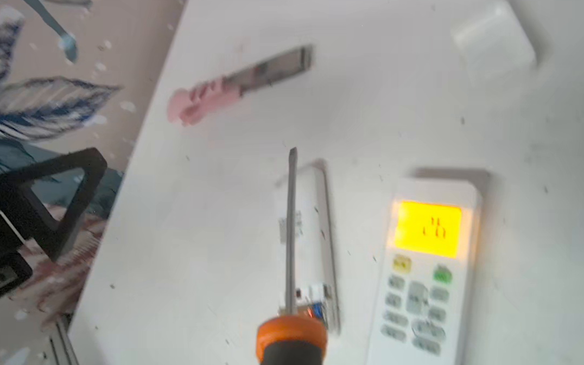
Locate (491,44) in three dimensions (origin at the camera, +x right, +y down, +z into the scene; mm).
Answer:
(131, -85, 240)

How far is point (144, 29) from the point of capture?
2.198 feet

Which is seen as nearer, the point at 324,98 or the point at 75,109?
the point at 324,98

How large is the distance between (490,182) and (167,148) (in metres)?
0.45

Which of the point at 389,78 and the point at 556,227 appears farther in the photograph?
the point at 389,78

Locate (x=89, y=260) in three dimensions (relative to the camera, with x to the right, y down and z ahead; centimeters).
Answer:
(-38.4, 13.9, 69.4)

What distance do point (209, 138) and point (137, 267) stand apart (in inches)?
7.98

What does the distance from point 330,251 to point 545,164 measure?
15.1cm

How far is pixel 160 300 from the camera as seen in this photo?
1.469 ft

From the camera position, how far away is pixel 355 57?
1.072 feet

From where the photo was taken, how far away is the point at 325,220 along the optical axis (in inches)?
11.51

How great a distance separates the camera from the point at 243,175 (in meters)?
0.40

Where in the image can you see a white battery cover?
(495,40)

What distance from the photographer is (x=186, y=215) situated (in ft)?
1.50

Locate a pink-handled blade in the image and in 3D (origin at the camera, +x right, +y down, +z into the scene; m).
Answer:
(241,82), at (-0.059, -0.110, 0.431)

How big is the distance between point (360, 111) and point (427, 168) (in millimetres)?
81

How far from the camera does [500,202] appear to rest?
21.4cm

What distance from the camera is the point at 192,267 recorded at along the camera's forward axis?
1.378 feet

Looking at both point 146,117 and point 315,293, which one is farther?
point 146,117

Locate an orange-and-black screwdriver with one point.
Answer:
(290, 229)
